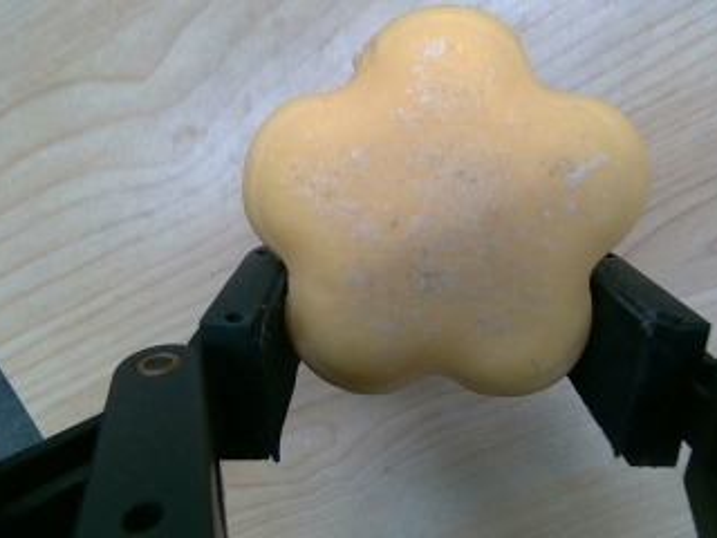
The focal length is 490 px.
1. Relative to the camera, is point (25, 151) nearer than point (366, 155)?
no
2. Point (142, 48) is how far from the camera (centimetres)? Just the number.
14.2
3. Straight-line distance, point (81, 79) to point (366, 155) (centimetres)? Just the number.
12.0
